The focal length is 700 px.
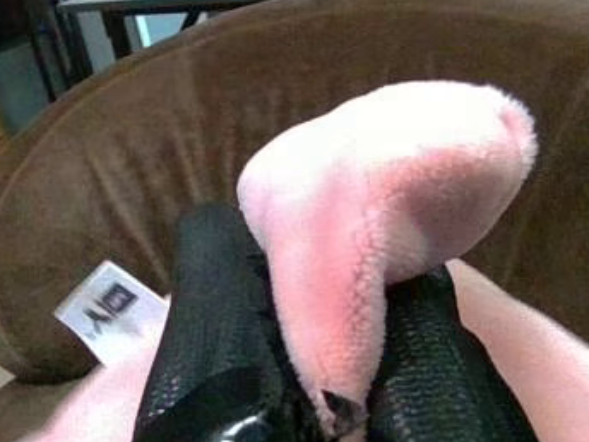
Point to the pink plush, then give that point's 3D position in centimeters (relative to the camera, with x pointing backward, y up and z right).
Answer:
[384,184], at (-6.2, 0.3, 0.8)

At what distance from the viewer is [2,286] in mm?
765

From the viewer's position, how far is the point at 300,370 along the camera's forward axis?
0.062 metres

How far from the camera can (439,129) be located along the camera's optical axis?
6.3 cm

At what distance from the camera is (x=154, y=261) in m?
0.823

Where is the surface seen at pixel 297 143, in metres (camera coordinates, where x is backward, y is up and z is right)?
(-0.071, 0.008, 0.000)

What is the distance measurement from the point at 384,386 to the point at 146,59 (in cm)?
82.8

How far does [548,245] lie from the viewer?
59.2 cm

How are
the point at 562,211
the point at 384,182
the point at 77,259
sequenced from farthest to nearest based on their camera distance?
1. the point at 77,259
2. the point at 562,211
3. the point at 384,182

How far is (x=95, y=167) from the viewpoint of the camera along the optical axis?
2.605ft

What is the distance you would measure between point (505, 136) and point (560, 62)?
1.961ft

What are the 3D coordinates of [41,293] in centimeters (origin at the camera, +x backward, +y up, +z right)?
(-77.8, -8.2, -28.5)

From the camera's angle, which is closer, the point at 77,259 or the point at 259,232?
the point at 259,232

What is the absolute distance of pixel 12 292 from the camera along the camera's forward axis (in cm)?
76.8

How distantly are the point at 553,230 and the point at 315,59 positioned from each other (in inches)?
12.56

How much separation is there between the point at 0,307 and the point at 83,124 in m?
0.227

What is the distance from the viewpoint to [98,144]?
0.798 meters
